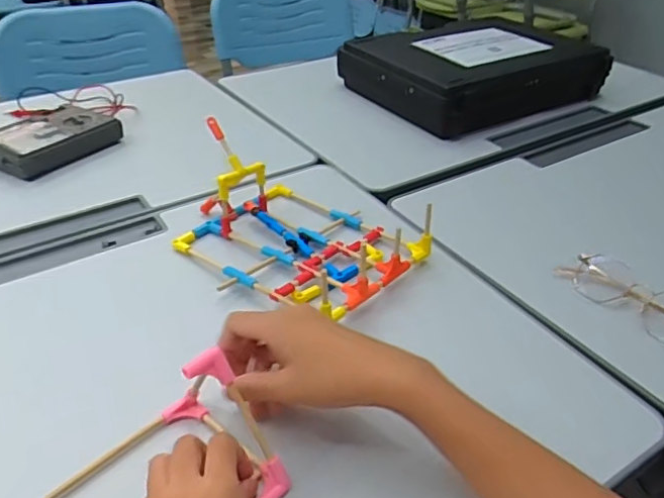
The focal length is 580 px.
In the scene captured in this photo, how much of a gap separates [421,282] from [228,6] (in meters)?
1.31

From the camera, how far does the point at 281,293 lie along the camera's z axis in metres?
0.52

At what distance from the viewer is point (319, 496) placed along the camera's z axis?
0.38 metres

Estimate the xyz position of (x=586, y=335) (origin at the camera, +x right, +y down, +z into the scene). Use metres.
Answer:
(0.294, 0.100, 0.661)

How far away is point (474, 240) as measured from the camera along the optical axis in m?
0.77

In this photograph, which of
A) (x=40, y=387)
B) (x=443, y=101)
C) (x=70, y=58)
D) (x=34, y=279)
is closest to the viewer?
(x=40, y=387)

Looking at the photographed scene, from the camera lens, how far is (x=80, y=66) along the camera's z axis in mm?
1359

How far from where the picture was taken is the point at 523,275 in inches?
27.98

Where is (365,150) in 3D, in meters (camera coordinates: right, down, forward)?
(0.056, -0.165, 0.963)

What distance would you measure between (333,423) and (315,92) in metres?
0.71

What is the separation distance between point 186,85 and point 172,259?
1.710ft

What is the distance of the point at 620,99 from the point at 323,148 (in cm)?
49.3

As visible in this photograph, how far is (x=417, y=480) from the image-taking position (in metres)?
0.38

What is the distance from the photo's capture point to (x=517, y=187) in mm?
739

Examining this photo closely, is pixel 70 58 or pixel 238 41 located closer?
pixel 70 58

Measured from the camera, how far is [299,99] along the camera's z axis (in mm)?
1025

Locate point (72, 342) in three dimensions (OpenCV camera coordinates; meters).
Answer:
(-0.228, 0.082, 0.518)

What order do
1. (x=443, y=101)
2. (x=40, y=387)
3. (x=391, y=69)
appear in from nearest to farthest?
1. (x=40, y=387)
2. (x=443, y=101)
3. (x=391, y=69)

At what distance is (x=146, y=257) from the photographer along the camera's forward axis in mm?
599

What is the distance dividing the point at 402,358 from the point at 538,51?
0.75m

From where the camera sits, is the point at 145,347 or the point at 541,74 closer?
the point at 145,347

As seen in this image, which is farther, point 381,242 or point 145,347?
point 381,242

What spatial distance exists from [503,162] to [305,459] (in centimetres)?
52.7
